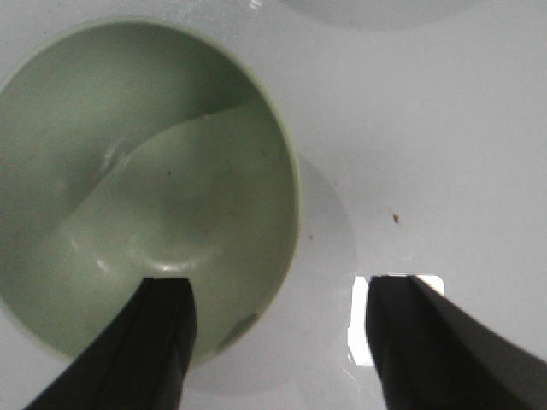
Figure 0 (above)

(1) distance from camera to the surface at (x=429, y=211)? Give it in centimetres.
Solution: 21.1 cm or so.
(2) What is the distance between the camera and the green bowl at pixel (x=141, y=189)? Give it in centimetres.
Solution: Roughly 22.4 cm from the viewpoint.
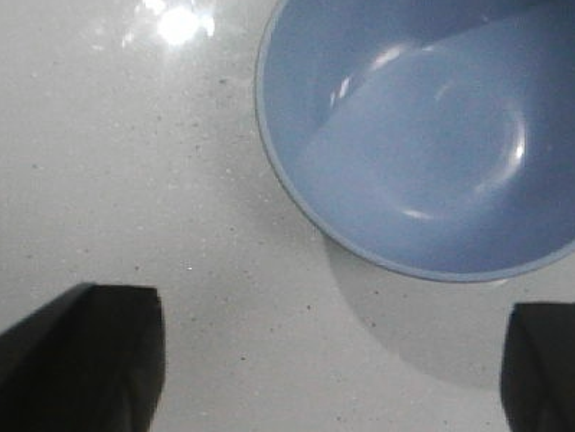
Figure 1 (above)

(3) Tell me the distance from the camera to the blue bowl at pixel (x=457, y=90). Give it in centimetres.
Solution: Estimated at 29.0 cm.
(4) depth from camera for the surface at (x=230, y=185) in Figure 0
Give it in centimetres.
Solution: It's about 21.8 cm away.
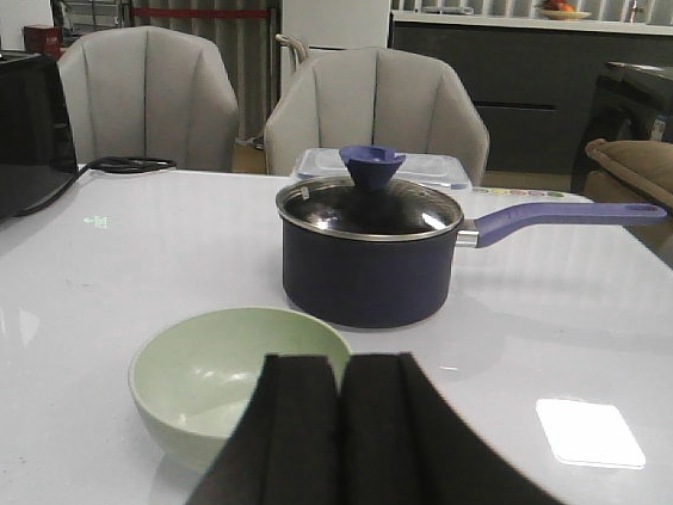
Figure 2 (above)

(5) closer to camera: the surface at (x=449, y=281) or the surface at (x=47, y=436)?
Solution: It looks like the surface at (x=47, y=436) is nearer.
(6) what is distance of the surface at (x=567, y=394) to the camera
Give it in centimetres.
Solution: Approximately 45.0 cm.
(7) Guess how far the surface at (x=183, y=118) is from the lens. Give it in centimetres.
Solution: Looks like 152.9 cm.
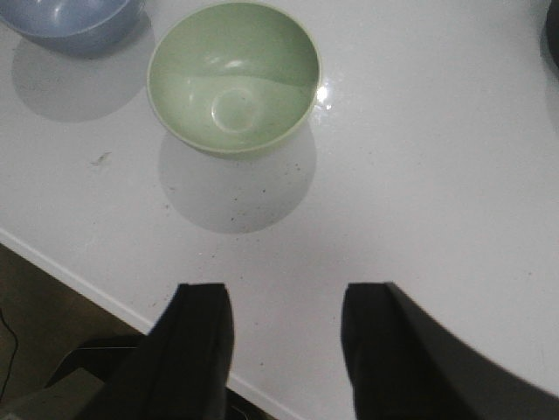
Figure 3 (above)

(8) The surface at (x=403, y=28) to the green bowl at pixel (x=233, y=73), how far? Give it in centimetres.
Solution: They're about 16.7 cm apart.
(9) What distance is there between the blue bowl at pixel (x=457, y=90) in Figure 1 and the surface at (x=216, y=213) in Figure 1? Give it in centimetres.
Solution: My estimate is 11.2 cm.
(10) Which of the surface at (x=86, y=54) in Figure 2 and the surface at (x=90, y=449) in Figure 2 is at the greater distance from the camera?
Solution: The surface at (x=86, y=54) in Figure 2.
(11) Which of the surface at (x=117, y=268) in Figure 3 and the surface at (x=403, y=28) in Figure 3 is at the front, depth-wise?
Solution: The surface at (x=117, y=268) in Figure 3 is closer to the camera.
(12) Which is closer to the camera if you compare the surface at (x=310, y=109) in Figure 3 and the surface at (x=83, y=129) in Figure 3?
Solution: Pretty sure it's the surface at (x=310, y=109) in Figure 3.
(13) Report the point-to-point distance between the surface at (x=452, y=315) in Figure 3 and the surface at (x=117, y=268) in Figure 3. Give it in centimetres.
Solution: Estimated: 25.9 cm.
